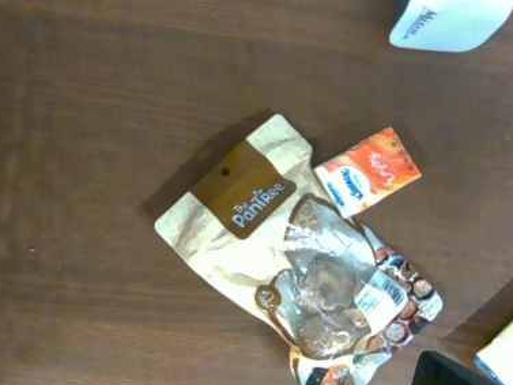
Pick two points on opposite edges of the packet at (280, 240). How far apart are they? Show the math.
Actual span ≈ 22.0 cm
Edge pixels: (214, 167), (387, 358)
Span in the image = √((387 - 214)² + (358 - 167)²) = 258 px
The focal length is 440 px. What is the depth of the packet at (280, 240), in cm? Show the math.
Depth = focal length · actual span / span in the image = 440 · 22.0 / 258 = 37.5 cm
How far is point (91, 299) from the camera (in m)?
0.39
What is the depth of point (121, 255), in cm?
39.5
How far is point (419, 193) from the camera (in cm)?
41.2
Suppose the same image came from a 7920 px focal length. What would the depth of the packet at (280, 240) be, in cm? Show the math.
Depth = focal length · actual span / span in the image = 7920 · 22.0 / 258 = 675.3 cm
